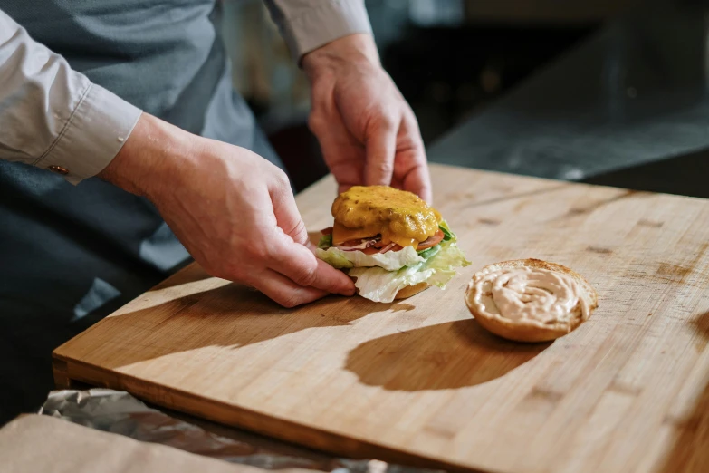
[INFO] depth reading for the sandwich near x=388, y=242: 0.96 m.
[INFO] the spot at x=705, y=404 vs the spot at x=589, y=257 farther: The spot at x=589, y=257.
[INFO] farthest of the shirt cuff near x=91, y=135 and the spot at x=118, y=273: The spot at x=118, y=273.
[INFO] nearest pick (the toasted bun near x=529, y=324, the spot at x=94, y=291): The toasted bun near x=529, y=324.
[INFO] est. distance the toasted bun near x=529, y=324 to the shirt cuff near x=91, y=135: 0.37 m.
